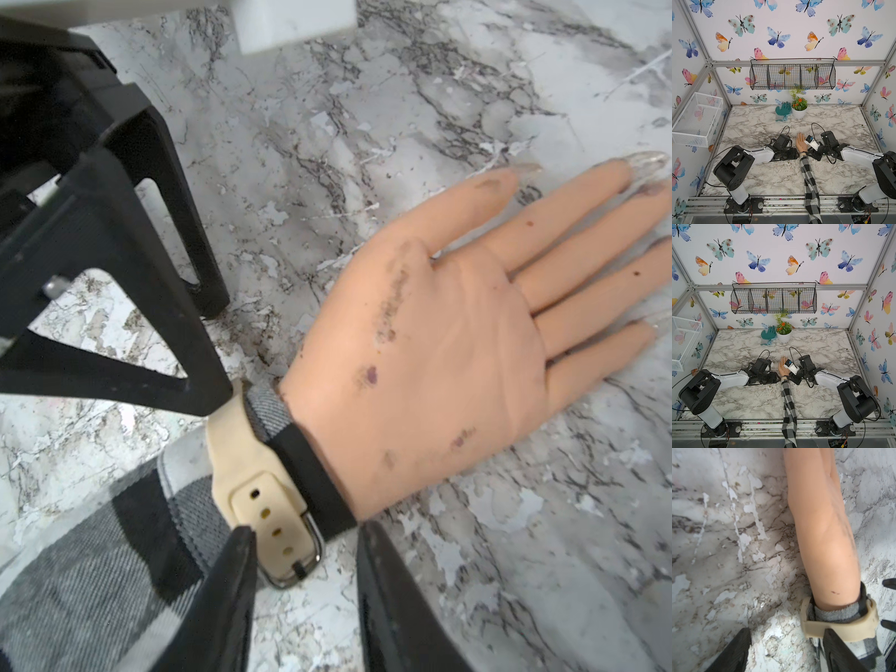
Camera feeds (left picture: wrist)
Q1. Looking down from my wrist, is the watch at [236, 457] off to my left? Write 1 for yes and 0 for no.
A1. 1

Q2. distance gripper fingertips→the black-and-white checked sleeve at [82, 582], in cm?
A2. 6.1 centimetres

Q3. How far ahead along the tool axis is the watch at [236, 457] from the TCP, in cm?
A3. 2.0 centimetres

